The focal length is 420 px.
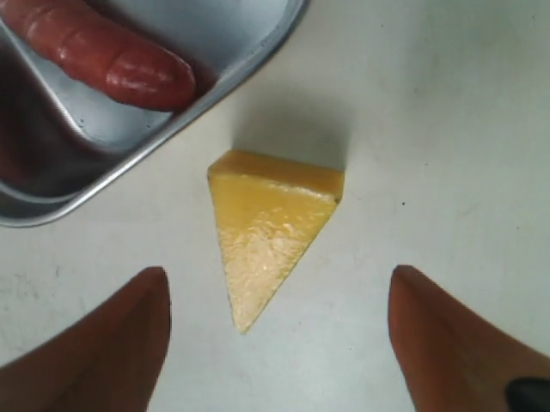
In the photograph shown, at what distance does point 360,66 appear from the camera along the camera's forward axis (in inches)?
6.51

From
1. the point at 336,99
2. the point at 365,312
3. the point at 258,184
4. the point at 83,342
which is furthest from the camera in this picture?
the point at 365,312

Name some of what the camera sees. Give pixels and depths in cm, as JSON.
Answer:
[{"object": "yellow cheese", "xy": [271, 223], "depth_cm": 15.0}]

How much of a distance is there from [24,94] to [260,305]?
0.132m

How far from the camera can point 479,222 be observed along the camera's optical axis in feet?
0.566

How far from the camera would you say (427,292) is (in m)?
0.099

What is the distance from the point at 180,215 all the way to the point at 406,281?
0.389 feet

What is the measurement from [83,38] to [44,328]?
0.158m

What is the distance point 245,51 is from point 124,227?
0.330ft

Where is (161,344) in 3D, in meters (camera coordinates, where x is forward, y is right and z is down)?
(0.111, -0.029, 0.041)

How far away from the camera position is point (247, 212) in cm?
15.1

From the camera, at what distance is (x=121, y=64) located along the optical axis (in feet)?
0.493

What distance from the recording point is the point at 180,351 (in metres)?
0.215

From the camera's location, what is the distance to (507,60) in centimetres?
15.6

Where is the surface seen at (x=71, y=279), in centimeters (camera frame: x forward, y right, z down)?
(21.6, -10.2, 4.7)

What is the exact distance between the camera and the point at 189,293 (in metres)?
0.205

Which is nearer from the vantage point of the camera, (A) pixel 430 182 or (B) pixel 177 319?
(A) pixel 430 182

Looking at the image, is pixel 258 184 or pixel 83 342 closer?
pixel 83 342
